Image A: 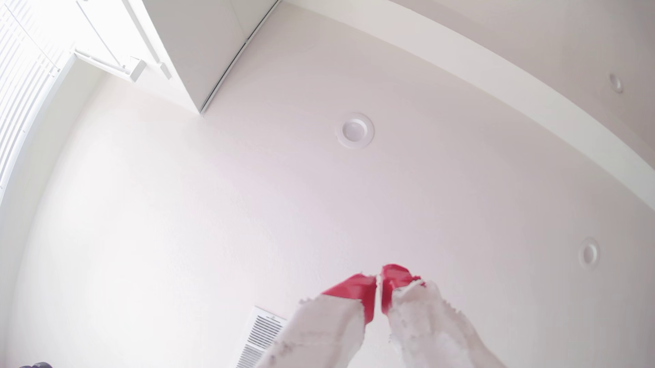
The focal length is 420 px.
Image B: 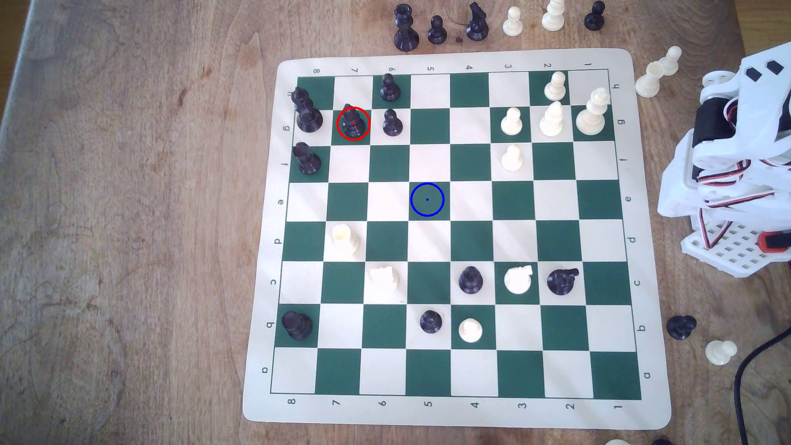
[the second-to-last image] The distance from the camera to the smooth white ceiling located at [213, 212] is 0.827m.
